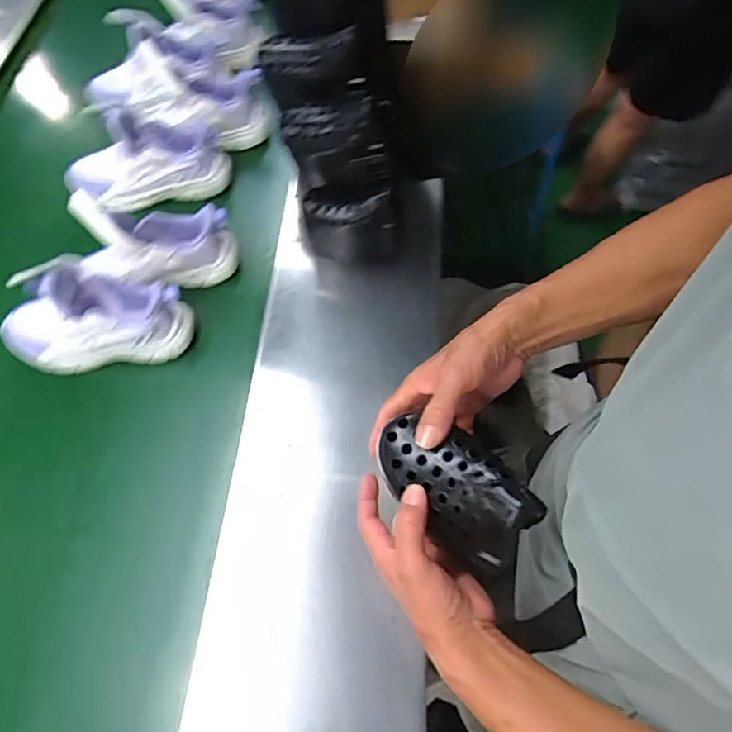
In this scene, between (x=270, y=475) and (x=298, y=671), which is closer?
(x=298, y=671)

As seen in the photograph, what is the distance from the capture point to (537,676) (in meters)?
0.367

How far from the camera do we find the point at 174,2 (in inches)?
35.39

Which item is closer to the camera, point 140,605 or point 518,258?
point 140,605

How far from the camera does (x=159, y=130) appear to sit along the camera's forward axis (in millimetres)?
812

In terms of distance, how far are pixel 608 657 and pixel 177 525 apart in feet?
1.684

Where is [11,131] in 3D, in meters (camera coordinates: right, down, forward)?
(-0.580, -0.383, 0.876)

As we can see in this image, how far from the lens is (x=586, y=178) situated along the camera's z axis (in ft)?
5.194

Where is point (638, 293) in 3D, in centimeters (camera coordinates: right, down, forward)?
(21.9, -5.8, 43.1)

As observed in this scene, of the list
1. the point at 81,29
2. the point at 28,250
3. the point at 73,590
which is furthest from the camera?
the point at 81,29

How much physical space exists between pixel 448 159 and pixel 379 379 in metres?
0.580

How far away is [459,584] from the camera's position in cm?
42.4

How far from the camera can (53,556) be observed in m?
0.627

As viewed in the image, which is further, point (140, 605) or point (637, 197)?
point (637, 197)

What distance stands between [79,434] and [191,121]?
494 mm

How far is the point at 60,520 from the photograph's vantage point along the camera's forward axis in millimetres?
642

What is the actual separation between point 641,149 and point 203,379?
1.426m

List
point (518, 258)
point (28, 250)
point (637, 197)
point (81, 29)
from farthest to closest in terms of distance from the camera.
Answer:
point (637, 197) → point (518, 258) → point (81, 29) → point (28, 250)

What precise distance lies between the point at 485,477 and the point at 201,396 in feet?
1.543

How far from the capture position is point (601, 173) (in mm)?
1580

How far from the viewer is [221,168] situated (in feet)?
2.709

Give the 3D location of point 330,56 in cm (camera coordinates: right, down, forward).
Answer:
(-4.3, -37.0, 64.0)

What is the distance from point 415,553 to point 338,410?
0.308 m
